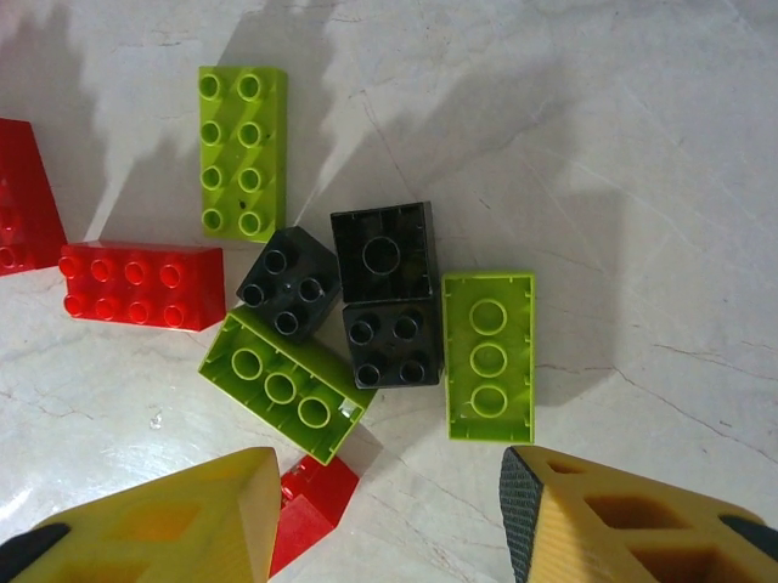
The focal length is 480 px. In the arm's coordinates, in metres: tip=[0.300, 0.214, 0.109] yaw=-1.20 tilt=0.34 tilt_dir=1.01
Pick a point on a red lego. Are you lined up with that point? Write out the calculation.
Red lego: at (317, 491)
Where the gripper would land: (436, 352)
Offset right in the picture ~ -0.047 m
Offset up in the picture ~ -0.059 m
Picture right, in the arm's axes = (cos(yaw), sin(yaw)) = (cos(-1.20), sin(-1.20)) = (0.362, -0.932)
Picture up, in the arm's axes = (-sin(yaw), cos(yaw)) = (0.932, 0.362)
Move = offset right * picture right + offset up * picture up = -0.047 * (0.362, -0.932) + (-0.059) * (0.932, 0.362) = (-0.072, 0.022) m
New position = tip + move = (0.300, 0.214) + (-0.072, 0.022) = (0.228, 0.236) m
Length of the move = sqrt((-0.072)**2 + 0.022**2) = 0.075 m
Lined up (within 0.02 m)? 0.075 >= 0.02, so no
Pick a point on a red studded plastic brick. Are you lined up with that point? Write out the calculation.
Red studded plastic brick: at (163, 286)
Where the gripper would land: (436, 352)
Offset right in the picture ~ -0.108 m
Offset up in the picture ~ 0.021 m
Picture right, in the arm's axes = (cos(yaw), sin(yaw)) = (cos(-1.20), sin(-1.20)) = (0.362, -0.932)
Picture up, in the arm's axes = (-sin(yaw), cos(yaw)) = (0.932, 0.362)
Move = offset right * picture right + offset up * picture up = -0.108 * (0.362, -0.932) + 0.021 * (0.932, 0.362) = (-0.020, 0.108) m
New position = tip + move = (0.300, 0.214) + (-0.020, 0.108) = (0.280, 0.322) m
Length of the move = sqrt((-0.020)**2 + 0.108**2) = 0.110 m
Lined up (within 0.02 m)? 0.110 >= 0.02, so no
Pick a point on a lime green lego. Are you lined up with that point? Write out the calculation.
Lime green lego: at (241, 97)
Where the gripper would land: (436, 352)
Offset right in the picture ~ -0.072 m
Offset up in the picture ~ 0.090 m
Picture right, in the arm's axes = (cos(yaw), sin(yaw)) = (cos(-1.20), sin(-1.20)) = (0.362, -0.932)
Picture up, in the arm's axes = (-sin(yaw), cos(yaw)) = (0.932, 0.362)
Move = offset right * picture right + offset up * picture up = -0.072 * (0.362, -0.932) + 0.090 * (0.932, 0.362) = (0.058, 0.100) m
New position = tip + move = (0.300, 0.214) + (0.058, 0.100) = (0.358, 0.314) m
Length of the move = sqrt(0.058**2 + 0.100**2) = 0.116 m
Lined up (within 0.02 m)? 0.116 >= 0.02, so no
